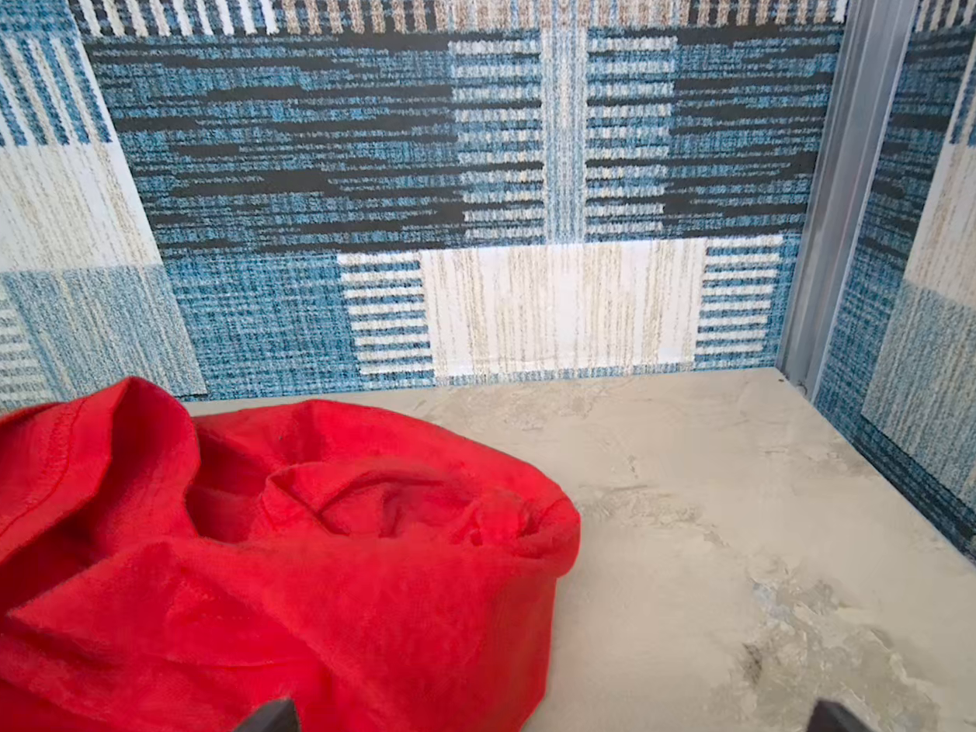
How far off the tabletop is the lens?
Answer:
21.3 cm
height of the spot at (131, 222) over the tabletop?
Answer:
13.2 cm
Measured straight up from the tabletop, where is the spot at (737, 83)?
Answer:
21.3 cm
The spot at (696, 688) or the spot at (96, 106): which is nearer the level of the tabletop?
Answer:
the spot at (696, 688)
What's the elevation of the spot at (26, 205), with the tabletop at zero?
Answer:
14.7 cm
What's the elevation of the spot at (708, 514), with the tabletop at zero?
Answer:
0.0 cm
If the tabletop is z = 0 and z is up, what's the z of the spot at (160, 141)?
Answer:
18.5 cm
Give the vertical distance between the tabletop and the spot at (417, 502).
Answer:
7.6 cm
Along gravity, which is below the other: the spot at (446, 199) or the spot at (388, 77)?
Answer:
the spot at (446, 199)
